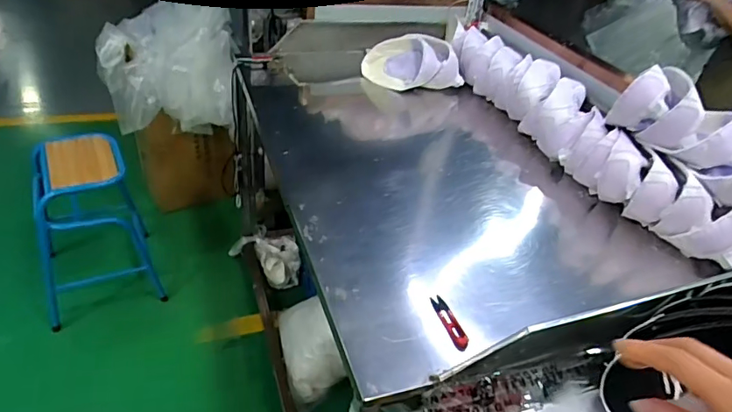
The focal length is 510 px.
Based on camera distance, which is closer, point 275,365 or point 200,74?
point 275,365

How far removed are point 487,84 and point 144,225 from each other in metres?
1.538

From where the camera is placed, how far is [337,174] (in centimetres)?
109.1

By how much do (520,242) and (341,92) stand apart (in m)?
1.085

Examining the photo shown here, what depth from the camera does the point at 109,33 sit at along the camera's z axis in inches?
75.97

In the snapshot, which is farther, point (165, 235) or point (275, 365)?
point (165, 235)

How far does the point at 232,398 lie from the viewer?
1540 mm

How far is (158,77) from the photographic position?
180.6 cm

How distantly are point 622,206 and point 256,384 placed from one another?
1151 mm

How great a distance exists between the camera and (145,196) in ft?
7.110

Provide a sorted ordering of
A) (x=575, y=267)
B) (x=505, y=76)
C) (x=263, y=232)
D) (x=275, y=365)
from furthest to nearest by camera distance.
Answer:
(x=263, y=232) → (x=275, y=365) → (x=505, y=76) → (x=575, y=267)

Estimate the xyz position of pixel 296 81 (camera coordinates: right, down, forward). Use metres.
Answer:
(-0.236, -0.420, 1.718)

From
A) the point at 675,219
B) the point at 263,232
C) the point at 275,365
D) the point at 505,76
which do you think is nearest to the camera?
the point at 675,219

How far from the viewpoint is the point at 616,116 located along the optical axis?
110.5 cm

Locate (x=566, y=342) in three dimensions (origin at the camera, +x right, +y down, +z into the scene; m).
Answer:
(0.293, 0.199, 0.740)

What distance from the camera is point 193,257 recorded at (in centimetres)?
207.1

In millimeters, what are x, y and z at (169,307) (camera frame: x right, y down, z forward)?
(-739, 380, 1905)

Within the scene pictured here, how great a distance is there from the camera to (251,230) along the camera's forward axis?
2.091 metres

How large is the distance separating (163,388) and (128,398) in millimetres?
117

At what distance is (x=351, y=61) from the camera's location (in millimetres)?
1809

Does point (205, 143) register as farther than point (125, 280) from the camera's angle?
Yes

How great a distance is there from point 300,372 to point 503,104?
99.3 centimetres

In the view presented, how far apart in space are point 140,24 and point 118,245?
33.54 inches
